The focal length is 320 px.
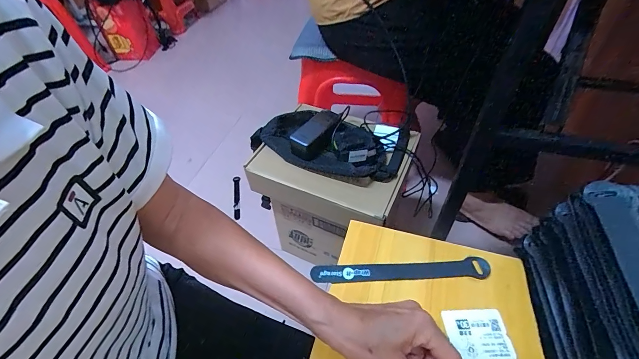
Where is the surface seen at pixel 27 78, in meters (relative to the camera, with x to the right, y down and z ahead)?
(-0.166, -0.057, 0.179)

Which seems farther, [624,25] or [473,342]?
[624,25]

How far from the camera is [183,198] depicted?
330mm

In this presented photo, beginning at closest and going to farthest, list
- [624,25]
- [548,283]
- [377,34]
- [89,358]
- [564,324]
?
[89,358], [564,324], [548,283], [624,25], [377,34]

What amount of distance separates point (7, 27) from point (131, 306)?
211 millimetres

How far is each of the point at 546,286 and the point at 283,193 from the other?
19.36 inches

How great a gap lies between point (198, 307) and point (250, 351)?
0.098 m

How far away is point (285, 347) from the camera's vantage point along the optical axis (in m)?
0.426

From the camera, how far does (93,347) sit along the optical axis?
0.751 feet

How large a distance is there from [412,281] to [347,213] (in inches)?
10.87

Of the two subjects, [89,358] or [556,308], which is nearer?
[89,358]

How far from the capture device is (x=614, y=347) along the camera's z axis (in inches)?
9.52

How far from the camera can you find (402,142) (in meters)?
0.776

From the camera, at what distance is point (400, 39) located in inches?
26.96

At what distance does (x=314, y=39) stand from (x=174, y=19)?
1743 mm

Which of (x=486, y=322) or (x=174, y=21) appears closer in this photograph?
(x=486, y=322)

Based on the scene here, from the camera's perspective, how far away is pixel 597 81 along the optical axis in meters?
0.482

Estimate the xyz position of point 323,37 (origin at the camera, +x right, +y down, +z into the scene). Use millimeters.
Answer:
(9, -373, 828)

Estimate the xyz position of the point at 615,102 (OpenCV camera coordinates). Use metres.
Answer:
(0.471, -0.123, 0.502)

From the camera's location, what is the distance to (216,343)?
16.94 inches

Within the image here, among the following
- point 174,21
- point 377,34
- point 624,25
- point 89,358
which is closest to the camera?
point 89,358

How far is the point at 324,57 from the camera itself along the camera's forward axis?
86.0 cm

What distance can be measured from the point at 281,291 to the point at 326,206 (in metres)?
0.363
